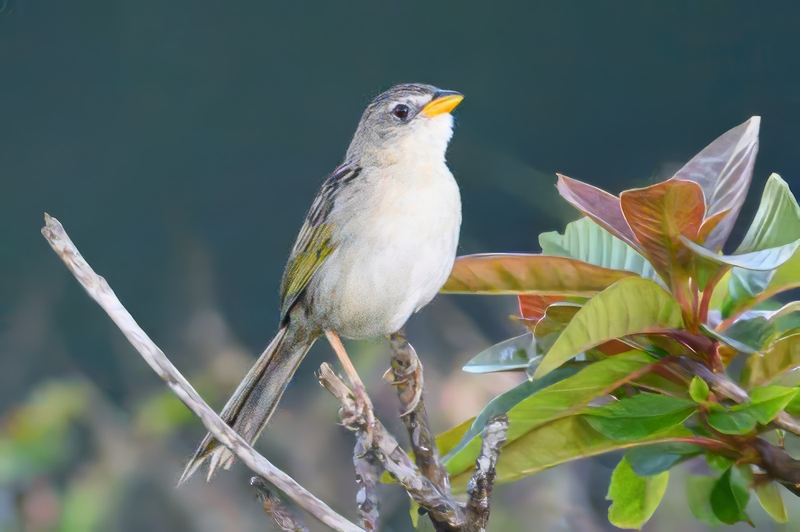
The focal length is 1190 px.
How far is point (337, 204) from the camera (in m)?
0.46
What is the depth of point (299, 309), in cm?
46.4
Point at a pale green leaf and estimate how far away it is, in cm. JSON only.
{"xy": [547, 401], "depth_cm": 42.2}
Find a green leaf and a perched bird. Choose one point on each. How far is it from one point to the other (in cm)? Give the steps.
Green leaf: at (559, 449), depth: about 44.2 cm
Perched bird: at (361, 249), depth: about 43.8 cm
Difference in the image plane: about 10.5 cm
Depth difference = 44.2 - 43.8 = 0.4 cm
Distance = sqrt(difference in the image plane^2 + depth difference^2) = sqrt(10.5^2 + 0.4^2) = 10.5 cm
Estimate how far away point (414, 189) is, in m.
0.44
